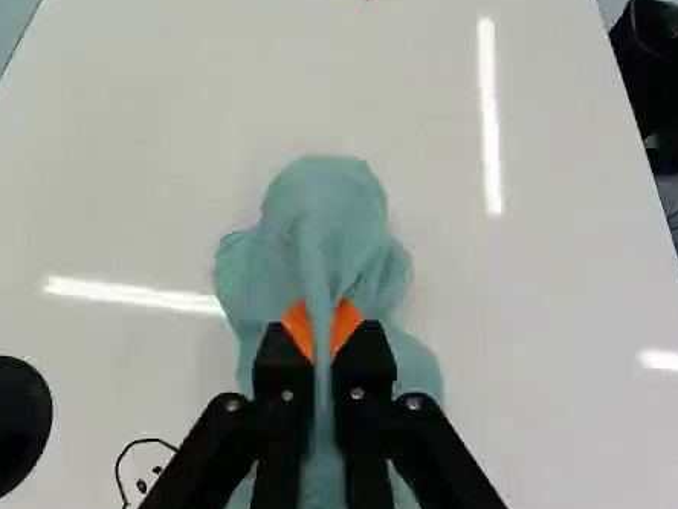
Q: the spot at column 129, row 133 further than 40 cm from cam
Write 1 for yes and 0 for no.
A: 0
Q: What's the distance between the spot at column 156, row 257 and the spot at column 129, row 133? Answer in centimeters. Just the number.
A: 12.0
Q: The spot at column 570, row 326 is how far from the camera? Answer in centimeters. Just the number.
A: 28.5
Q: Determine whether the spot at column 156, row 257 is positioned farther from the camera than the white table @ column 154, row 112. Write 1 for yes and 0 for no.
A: 0
